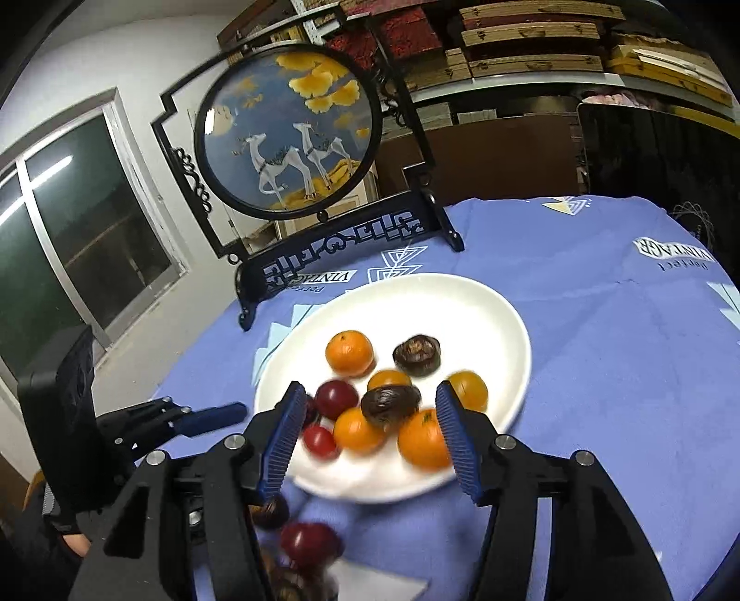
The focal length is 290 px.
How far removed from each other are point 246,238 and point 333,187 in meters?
1.17

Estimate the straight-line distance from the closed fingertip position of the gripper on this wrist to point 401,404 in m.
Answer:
0.06

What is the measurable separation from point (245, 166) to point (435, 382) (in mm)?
420

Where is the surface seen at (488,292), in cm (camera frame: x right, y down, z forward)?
(11.4, -2.2, 26.3)

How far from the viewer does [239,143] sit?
359 millimetres

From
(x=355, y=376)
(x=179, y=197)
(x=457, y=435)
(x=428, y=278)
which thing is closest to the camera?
(x=457, y=435)

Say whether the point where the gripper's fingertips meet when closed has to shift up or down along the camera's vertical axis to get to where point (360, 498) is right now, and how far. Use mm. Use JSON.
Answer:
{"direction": "down", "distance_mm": 78}

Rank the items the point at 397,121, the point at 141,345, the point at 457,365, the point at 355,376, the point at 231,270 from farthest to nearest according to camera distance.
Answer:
the point at 231,270, the point at 141,345, the point at 397,121, the point at 355,376, the point at 457,365

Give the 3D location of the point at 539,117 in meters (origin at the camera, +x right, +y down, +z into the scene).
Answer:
(0.598, -0.708, 0.702)

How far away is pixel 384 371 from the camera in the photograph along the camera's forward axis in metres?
0.23

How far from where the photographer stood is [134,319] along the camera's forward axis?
3.186 ft

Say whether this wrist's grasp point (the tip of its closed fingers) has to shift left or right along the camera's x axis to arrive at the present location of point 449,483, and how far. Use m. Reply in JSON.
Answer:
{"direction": "right", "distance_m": 0.054}

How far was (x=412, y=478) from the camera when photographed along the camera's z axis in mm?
170

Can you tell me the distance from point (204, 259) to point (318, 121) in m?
1.14

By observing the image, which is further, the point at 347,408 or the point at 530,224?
the point at 530,224

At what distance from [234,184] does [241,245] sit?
112mm

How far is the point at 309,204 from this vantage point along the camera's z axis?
0.43m

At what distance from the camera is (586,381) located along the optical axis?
18.3cm

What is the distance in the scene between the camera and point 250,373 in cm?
35.4

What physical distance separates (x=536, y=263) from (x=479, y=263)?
81mm

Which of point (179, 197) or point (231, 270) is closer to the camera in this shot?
point (179, 197)

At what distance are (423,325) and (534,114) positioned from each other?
986 mm

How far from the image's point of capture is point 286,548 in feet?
0.44

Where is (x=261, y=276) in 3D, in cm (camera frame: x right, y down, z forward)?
(-20.3, -7.1, 49.2)

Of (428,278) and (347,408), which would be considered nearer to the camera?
(347,408)

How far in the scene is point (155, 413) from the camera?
16.4 cm

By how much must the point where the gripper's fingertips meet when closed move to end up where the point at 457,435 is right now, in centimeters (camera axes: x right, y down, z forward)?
(2.9, 0.6, -3.7)
